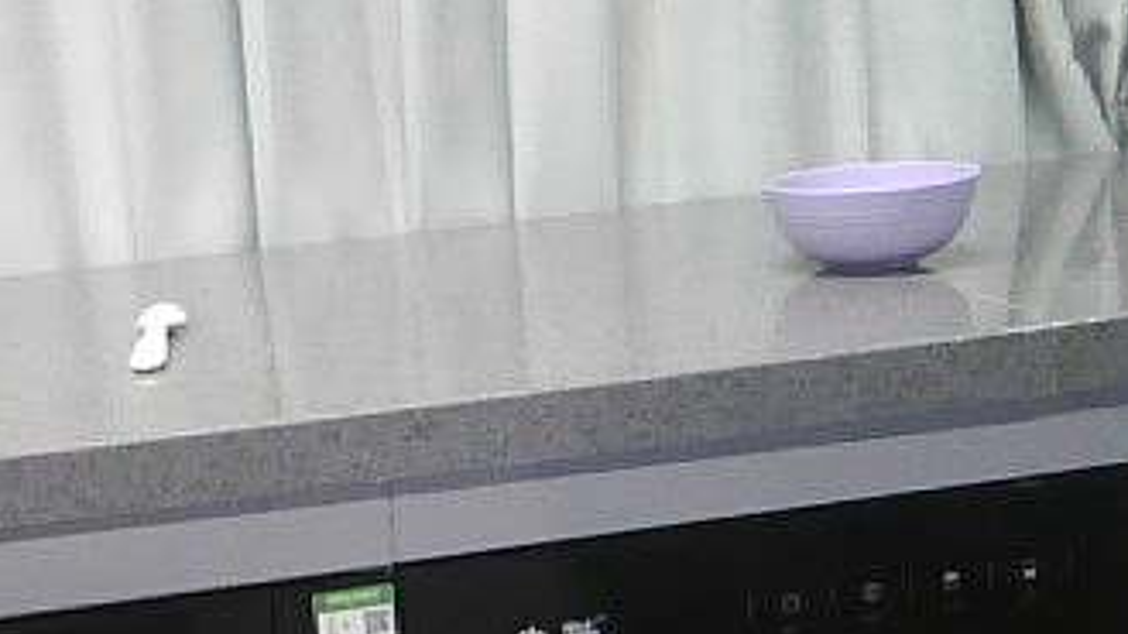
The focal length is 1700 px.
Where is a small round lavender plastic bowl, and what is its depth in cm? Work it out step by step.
Location: (865, 214)
Opposite edges: (776, 217), (965, 217)
Span in the image = 965 - 776 = 189 px
Actual span: about 11.4 cm
Distance = focal length * actual span / span in the image = 1700 * 11.4 / 189 = 102.5 cm
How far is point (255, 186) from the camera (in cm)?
145.2
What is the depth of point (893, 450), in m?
0.933
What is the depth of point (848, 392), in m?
0.907
